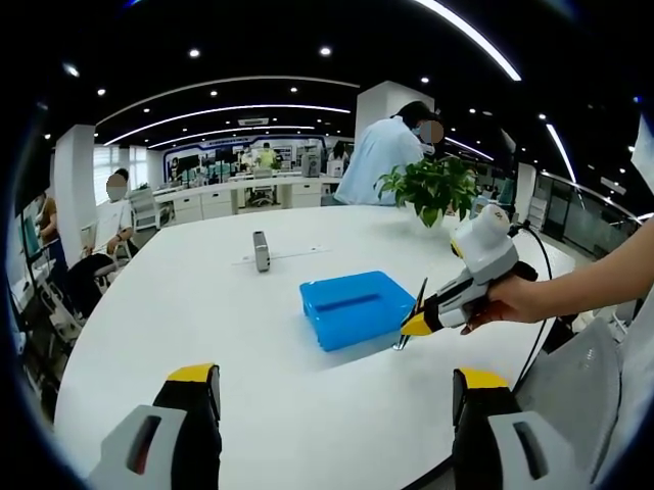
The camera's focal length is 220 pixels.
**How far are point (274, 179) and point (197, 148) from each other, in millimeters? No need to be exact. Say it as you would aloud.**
three thousand six hundred seventeen millimetres

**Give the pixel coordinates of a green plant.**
(434, 188)

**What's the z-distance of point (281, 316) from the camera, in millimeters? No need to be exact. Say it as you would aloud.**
three hundred sixty-four millimetres

